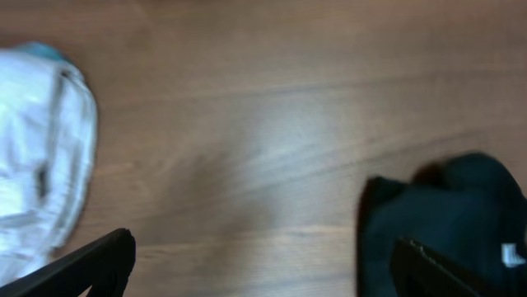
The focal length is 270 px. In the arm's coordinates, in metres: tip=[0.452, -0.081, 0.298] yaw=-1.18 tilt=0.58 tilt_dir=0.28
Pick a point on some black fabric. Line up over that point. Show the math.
Black fabric: at (462, 213)
Going straight down, the gripper lands at: (248, 197)
Offset right in the image ≈ 0.298 m
Offset up in the image ≈ -0.018 m
Image right, in the arm's axes = (cos(yaw), sin(yaw)) = (cos(-1.18), sin(-1.18)) = (0.381, -0.925)
Image up, in the arm's axes = (-sin(yaw), cos(yaw)) = (0.925, 0.381)
Move = offset right × image right + offset up × image up = 0.298 × (0.381, -0.925) + (-0.018) × (0.925, 0.381) = (0.097, -0.283) m
Target = tip + move = (0.452, -0.081) + (0.097, -0.283) = (0.549, -0.364) m
Distance to move = √(0.097² + (-0.283)²) = 0.299 m
Lined up to begin with (within 0.02 m)? 0.299 ≥ 0.02, so no
